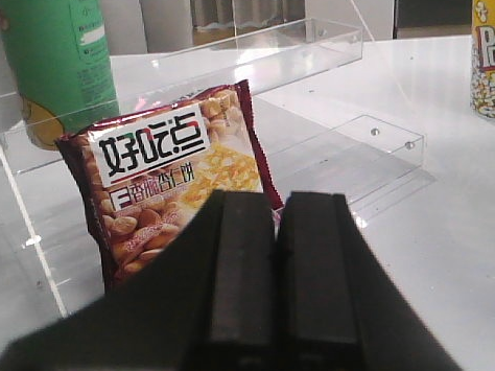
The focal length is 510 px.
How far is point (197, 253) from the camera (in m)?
0.088
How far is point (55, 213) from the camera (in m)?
0.465
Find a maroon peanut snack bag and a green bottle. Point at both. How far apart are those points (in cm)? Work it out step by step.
Maroon peanut snack bag: pixel (168, 178), depth ≈ 37.0 cm
Green bottle: pixel (48, 10), depth ≈ 33.5 cm
Difference across the image ≈ 13.3 cm
Depth difference = 37.0 − 33.5 = 3.5 cm
Distance = √(difference across the image² + depth difference²) = √(13.3² + 3.5²) = 13.8 cm
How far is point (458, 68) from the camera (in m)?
0.736
